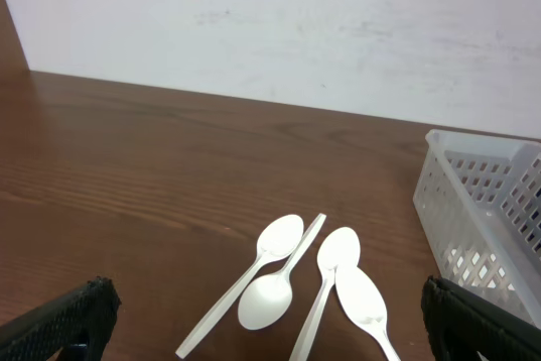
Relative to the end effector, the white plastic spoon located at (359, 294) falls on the right.
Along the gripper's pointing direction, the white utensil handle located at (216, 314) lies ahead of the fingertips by 116 mm.
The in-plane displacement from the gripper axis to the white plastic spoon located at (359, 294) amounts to 79 mm to the right and 137 mm down.
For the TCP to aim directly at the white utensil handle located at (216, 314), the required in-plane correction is 39 mm to the left and 139 mm down.
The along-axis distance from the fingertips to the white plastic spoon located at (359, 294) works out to 135 mm.
